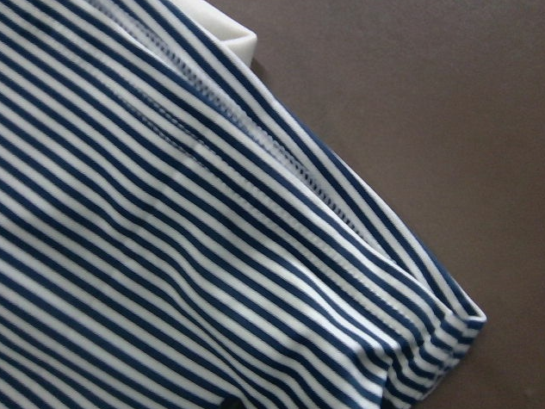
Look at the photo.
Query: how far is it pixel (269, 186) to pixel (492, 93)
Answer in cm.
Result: My estimate is 9.8 centimeters.
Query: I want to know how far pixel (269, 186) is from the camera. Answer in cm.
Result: Looks like 14.8 centimeters.
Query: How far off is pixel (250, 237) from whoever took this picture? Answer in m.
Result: It's 0.149 meters away.
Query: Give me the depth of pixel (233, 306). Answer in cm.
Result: Roughly 14.2 centimeters from the viewpoint.
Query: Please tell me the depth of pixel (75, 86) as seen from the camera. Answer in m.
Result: About 0.153 meters from the camera.
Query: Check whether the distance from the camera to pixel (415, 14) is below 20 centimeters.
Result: yes
